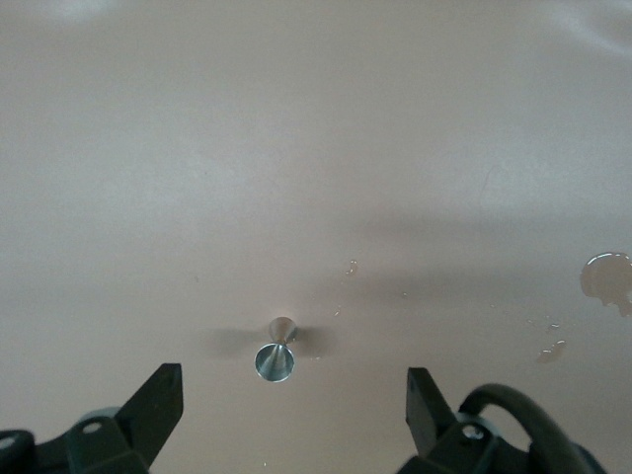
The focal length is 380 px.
Q: How far to the side of the end effector does the jigger lie in centimeters?
A: 4.4 to the left
Q: Along the direction of approach, how far does the jigger lie ahead of the tips in centimeters? Digits only.
A: 29.4
